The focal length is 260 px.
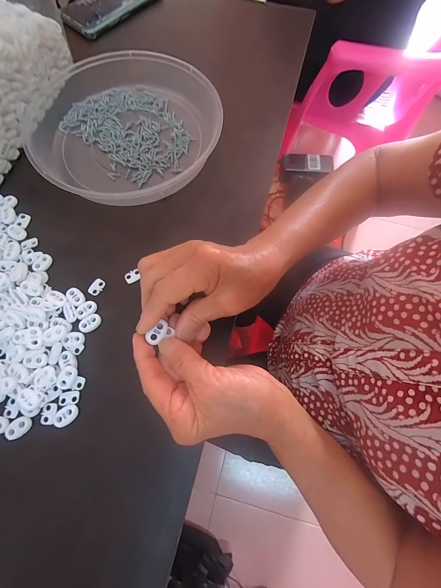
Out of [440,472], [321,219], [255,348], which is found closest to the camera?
[440,472]

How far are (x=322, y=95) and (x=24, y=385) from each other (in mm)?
941

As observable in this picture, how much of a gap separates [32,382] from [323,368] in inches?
11.80

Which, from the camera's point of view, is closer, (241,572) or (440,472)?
(440,472)

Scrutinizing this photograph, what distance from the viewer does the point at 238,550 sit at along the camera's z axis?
33.28 inches

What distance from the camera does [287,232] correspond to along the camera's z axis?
0.243 m

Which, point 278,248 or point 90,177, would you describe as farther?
point 90,177

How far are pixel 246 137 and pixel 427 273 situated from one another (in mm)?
278

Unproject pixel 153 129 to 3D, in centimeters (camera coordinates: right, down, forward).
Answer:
(-9.2, -22.4, 35.6)

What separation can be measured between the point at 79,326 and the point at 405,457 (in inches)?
12.03

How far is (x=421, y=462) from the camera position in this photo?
0.182 meters

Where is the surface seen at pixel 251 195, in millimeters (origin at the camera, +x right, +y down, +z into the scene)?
(39, -125, 332)

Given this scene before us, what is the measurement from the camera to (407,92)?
30.46 inches

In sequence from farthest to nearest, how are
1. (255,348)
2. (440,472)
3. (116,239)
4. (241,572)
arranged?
(241,572)
(255,348)
(116,239)
(440,472)

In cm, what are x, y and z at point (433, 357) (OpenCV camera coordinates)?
(15.2, 4.5, 18.6)

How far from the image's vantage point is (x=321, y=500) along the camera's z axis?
22.2 centimetres

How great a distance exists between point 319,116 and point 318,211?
77.5cm

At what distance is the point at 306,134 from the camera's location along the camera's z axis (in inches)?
47.54

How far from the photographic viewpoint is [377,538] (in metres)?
0.213

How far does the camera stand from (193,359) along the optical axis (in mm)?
200

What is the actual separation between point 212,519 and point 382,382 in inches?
36.98

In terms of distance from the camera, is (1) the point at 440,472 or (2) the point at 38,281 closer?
(1) the point at 440,472

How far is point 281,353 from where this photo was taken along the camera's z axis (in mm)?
381
